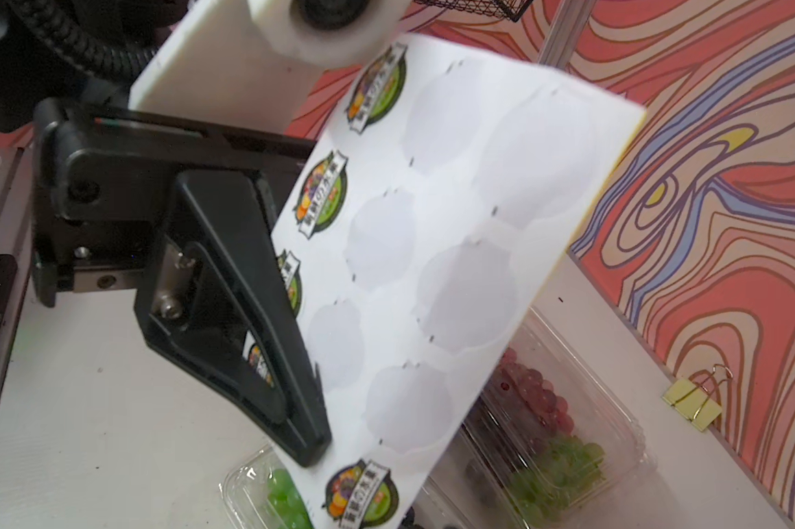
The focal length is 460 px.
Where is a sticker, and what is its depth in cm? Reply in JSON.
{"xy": [360, 490], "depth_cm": 12.1}
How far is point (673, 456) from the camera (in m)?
0.50
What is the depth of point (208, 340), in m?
0.16
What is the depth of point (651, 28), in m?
0.62
